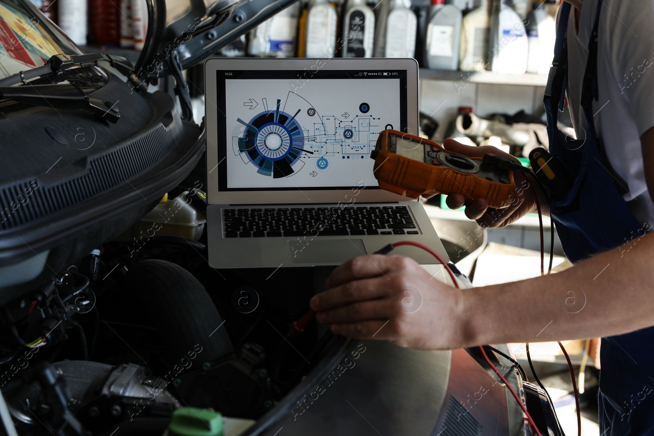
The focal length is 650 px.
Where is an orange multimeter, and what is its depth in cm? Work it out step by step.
Location: (441, 171)
Edges: (370, 156), (514, 185)
Span in the image = sqrt((514 - 370)^2 + (185 - 156)^2) = 147 px
Real span ≈ 17.7 cm
Depth = focal length * real span / span in the image = 650 * 17.7 / 147 = 78.3 cm
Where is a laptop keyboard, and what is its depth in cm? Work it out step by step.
Location: (319, 222)
Edges: (224, 223), (413, 220)
Span in the image = sqrt((413 - 224)^2 + (223 - 220)^2) = 189 px
Real span ≈ 26.9 cm
Depth = focal length * real span / span in the image = 650 * 26.9 / 189 = 92.5 cm
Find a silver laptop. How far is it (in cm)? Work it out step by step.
Location: (307, 161)
Edges: (277, 267), (332, 59)
Span in the image = sqrt((332 - 277)^2 + (267 - 59)^2) = 215 px
Real span ≈ 32.5 cm
Depth = focal length * real span / span in the image = 650 * 32.5 / 215 = 98.3 cm
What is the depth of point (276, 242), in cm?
87.8
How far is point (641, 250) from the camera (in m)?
0.570
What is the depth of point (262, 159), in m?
0.991
